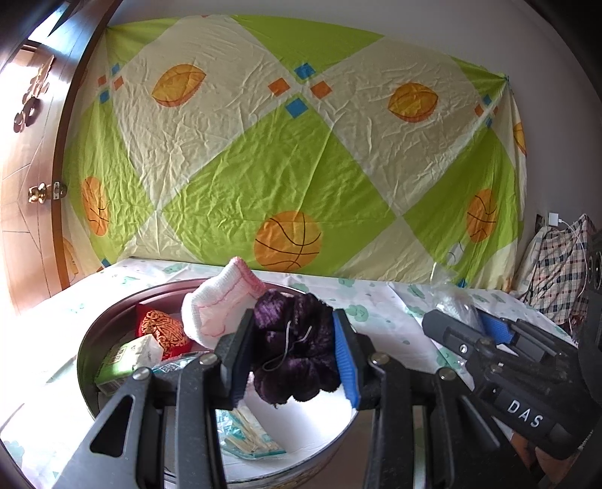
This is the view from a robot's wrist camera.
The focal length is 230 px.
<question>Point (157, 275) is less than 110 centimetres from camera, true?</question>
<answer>yes</answer>
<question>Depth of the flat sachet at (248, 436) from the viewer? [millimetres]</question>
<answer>around 116 millimetres</answer>
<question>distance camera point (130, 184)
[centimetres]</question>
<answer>around 44.2 centimetres</answer>
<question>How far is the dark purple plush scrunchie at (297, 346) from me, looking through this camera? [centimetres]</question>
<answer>around 10.4 centimetres</answer>
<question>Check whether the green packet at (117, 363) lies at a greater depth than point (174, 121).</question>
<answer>no</answer>
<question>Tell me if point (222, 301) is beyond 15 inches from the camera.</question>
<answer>no</answer>
